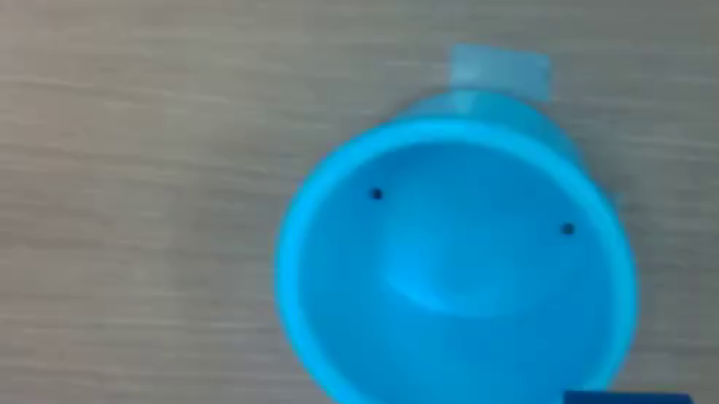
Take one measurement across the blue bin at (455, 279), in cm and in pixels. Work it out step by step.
Actual size ≈ 9.7 cm
Edges: (289, 338), (602, 194)
Size in the image = √((602 - 289)² + (338 - 194)²) = 345 px
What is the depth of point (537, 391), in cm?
26.7
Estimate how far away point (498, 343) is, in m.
0.30
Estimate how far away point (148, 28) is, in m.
0.30
